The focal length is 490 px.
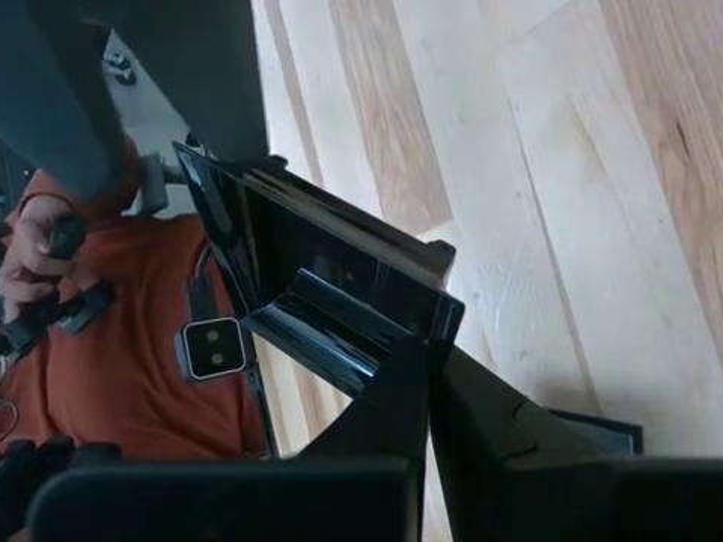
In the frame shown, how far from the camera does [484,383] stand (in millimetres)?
81

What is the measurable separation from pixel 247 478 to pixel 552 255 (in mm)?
178

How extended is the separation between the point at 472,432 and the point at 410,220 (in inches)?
7.37

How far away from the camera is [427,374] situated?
0.085m

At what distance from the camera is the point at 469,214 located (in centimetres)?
22.0

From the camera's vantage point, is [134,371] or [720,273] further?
[134,371]

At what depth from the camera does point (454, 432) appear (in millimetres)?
79

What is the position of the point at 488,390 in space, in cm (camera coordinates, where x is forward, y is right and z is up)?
(7.8, 2.0, -1.9)

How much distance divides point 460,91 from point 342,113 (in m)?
0.088

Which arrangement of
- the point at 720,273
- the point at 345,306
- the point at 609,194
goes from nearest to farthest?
1. the point at 345,306
2. the point at 720,273
3. the point at 609,194

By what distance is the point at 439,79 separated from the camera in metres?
0.225

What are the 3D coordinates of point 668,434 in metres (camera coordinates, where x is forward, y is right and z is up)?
(0.164, 0.105, -0.056)

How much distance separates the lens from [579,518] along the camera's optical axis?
0.134 feet

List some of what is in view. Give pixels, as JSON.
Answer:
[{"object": "orange shirt", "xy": [124, 331]}]

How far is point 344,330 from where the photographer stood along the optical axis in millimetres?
120

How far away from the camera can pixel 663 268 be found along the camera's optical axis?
6.28 inches

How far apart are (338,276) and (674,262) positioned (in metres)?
0.115

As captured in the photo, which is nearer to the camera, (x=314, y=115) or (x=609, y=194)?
(x=609, y=194)
